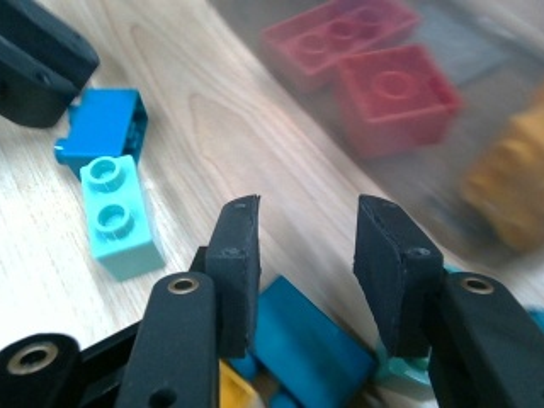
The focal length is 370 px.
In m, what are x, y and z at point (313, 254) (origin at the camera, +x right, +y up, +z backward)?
(0.013, -0.016, -0.118)

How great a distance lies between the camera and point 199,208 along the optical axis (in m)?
0.127

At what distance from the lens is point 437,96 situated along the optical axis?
11.8cm

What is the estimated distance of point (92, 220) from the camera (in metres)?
0.099

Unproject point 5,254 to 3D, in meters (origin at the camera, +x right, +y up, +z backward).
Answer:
(-0.083, -0.016, -0.116)

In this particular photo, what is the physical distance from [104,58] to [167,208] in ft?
0.288

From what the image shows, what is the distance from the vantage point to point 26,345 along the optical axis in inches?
2.12

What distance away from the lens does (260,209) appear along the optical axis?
0.416 ft

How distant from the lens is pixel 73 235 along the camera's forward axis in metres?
0.120

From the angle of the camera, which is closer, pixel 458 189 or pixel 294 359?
pixel 294 359

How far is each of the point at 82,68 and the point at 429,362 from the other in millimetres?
146

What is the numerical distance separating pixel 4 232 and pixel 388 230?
0.119 meters

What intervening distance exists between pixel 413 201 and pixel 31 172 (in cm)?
13.7

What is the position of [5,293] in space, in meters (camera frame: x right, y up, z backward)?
(-0.079, -0.026, -0.110)

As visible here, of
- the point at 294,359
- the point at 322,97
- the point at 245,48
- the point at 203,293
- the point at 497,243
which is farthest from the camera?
the point at 245,48

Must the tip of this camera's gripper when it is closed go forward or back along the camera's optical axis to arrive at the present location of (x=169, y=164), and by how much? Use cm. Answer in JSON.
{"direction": "forward", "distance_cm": 2.4}

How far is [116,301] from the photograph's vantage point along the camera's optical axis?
0.358ft

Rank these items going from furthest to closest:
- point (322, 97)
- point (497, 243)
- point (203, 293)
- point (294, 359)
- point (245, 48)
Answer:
point (245, 48), point (322, 97), point (497, 243), point (294, 359), point (203, 293)

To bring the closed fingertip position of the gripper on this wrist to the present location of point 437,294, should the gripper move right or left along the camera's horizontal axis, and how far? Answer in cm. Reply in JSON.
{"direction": "right", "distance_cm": 2.0}

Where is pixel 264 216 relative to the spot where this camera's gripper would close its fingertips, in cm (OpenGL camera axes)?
(-1.3, 0.2, -1.3)

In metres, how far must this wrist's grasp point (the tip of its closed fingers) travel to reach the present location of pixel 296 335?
0.032

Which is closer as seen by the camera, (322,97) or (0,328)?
(0,328)

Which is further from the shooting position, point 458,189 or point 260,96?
point 260,96

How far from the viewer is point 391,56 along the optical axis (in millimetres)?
126

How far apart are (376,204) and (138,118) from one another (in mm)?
96

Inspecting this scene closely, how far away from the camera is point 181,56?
168mm

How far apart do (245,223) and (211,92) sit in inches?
3.74
